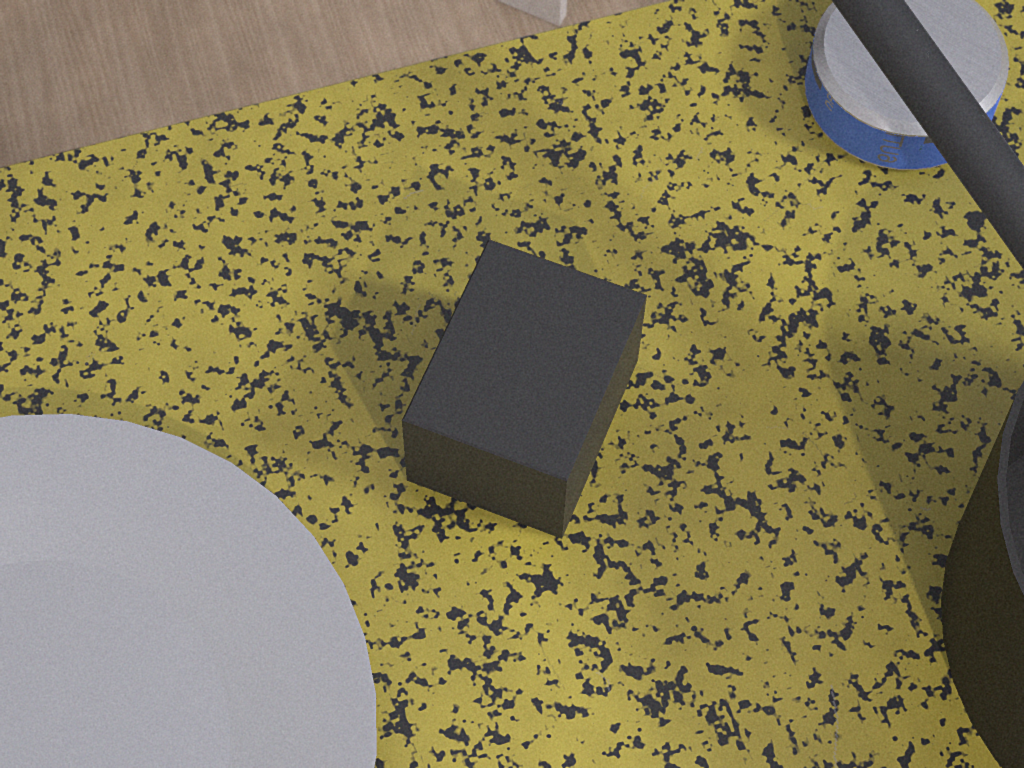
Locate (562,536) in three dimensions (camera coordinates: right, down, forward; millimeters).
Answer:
(20, 61, 822)

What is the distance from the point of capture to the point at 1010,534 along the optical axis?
703 mm

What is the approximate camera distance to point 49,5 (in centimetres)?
190.5

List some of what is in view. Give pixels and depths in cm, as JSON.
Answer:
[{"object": "box", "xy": [523, 387], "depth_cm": 79.1}]

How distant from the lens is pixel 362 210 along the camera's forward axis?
2.933 feet

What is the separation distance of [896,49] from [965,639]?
22.2 centimetres

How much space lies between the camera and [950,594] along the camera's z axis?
794 millimetres

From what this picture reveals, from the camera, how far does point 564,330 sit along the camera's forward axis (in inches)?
31.61

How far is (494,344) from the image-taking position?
0.800 meters

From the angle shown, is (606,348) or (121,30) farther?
(121,30)

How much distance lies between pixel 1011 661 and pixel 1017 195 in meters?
0.170

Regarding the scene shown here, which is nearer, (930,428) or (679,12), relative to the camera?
(930,428)

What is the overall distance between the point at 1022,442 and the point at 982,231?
115mm

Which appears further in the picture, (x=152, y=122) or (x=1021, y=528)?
(x=152, y=122)

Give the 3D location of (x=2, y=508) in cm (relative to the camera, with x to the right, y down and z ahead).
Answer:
(-20.2, 4.9, 81.7)

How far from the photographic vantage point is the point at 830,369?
33.89 inches

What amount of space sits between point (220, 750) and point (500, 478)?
5.82 inches

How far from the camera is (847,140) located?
0.898 m
